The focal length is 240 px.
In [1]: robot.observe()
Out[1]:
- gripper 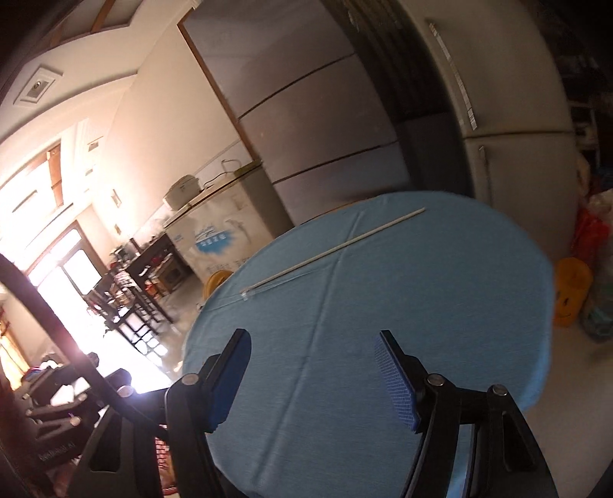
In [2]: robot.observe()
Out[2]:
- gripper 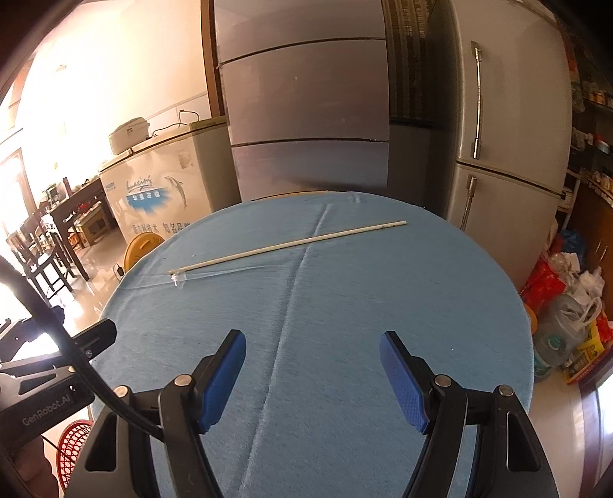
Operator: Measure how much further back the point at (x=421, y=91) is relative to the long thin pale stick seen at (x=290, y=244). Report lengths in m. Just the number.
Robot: 0.453
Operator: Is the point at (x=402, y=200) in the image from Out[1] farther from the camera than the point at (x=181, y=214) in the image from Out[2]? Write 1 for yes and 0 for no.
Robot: 0
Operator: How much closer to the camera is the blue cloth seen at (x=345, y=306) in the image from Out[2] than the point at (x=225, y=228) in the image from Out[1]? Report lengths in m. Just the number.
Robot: 1.053
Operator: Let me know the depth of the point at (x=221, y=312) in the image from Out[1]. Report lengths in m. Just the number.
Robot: 0.632
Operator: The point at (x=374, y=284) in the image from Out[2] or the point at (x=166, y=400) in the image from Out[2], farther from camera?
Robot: point at (x=374, y=284) in the image from Out[2]
